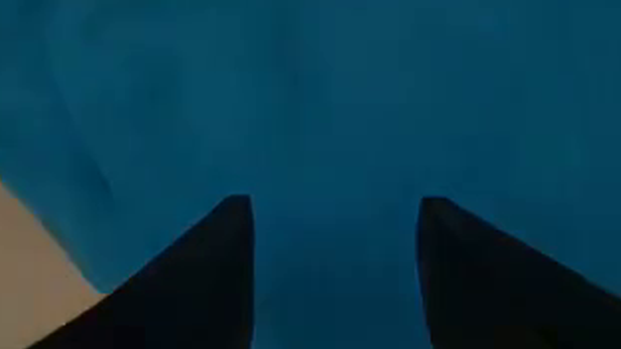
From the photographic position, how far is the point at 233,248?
0.278 feet

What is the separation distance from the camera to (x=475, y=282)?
8.3cm

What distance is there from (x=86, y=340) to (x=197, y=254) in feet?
0.07

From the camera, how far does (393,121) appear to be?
15.1 cm

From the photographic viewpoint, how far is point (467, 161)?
0.483 ft

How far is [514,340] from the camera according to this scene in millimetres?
74

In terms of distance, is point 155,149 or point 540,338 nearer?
point 540,338

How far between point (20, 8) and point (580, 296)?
0.16m

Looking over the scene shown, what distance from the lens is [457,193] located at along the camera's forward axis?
0.15 meters

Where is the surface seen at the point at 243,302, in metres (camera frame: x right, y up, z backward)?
(-0.010, -0.018, -0.090)

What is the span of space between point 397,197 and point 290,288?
32 mm

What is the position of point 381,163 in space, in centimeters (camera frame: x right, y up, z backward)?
(1.6, 0.3, -15.0)

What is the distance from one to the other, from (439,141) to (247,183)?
0.05m

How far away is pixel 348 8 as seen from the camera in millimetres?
156

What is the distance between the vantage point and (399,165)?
14.9 centimetres

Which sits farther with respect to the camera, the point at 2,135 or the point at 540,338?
the point at 2,135

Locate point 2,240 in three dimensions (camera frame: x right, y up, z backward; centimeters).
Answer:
(-8.0, -1.7, -16.3)

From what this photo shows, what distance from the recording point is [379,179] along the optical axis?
150 mm

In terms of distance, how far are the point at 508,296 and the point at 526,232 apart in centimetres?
7.3

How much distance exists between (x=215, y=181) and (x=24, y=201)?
52 millimetres
